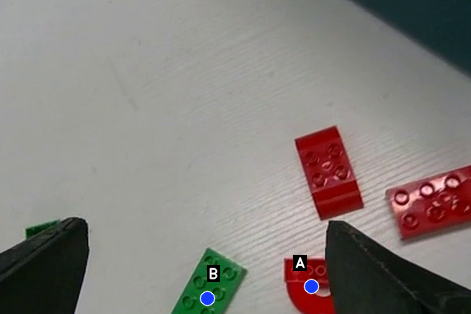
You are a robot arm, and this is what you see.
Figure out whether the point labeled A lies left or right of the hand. Right.
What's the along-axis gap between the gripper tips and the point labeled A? 5.6 cm.
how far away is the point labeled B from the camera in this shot 32.7 cm.
